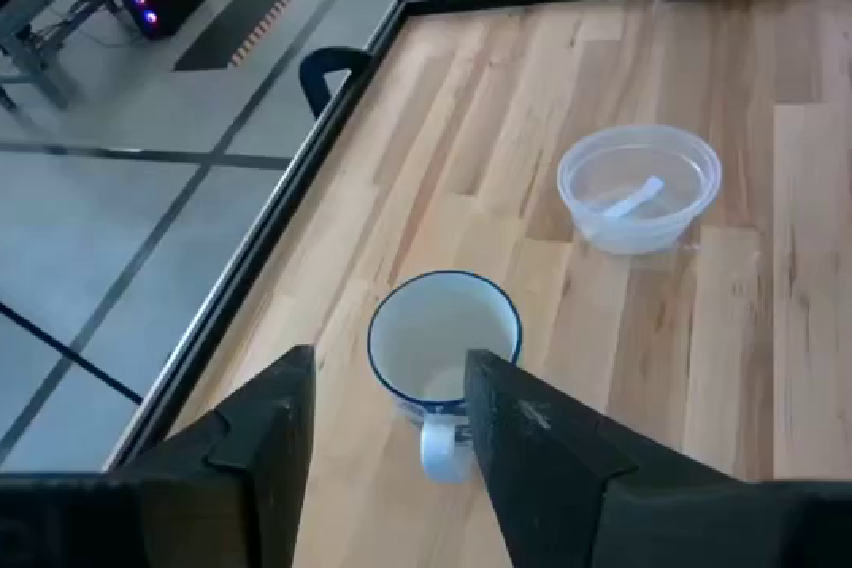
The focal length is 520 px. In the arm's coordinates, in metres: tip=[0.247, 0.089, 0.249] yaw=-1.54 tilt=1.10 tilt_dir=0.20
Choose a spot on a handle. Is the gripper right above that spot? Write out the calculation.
Handle: pixel (448, 457)
Going straight down, the gripper lands: below the picture
Error right in the picture ≈ -0.013 m
Error up in the picture ≈ 0.053 m
Picture right, in the arm's axes = (cos(yaw), sin(yaw)) = (cos(-1.54), sin(-1.54)) = (0.031, -1.000)
Picture up, in the arm's axes = (-sin(yaw), cos(yaw)) = (1.000, 0.031)
Move = error right × picture right + error up × picture up = -0.013 × (0.031, -1.000) + 0.053 × (1.000, 0.031) = (0.053, 0.015) m
Goal = tip + move = (0.247, 0.089) + (0.053, 0.015) = (0.300, 0.104) m
Distance to move = √(0.053² + 0.015²) = 0.055 m
Lined up (within 0.02 m)? 0.055 ≥ 0.02, so no
